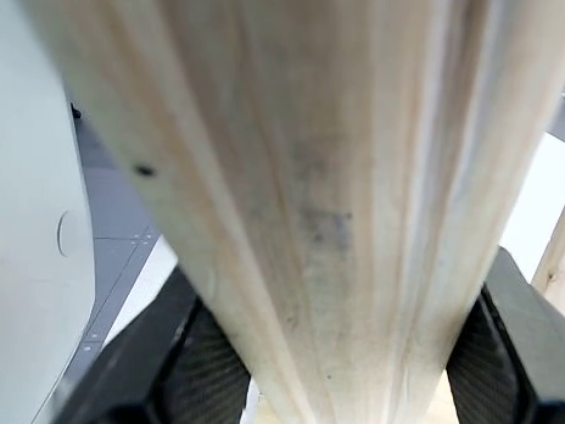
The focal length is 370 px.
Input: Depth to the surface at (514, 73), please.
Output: 36 mm
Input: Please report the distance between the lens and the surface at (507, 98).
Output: 37 mm
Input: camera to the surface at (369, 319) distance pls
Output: 59 mm
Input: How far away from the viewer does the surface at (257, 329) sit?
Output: 65 mm
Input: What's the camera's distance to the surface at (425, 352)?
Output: 66 mm
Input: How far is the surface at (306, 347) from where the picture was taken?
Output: 65 mm
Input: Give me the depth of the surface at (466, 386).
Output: 65 mm
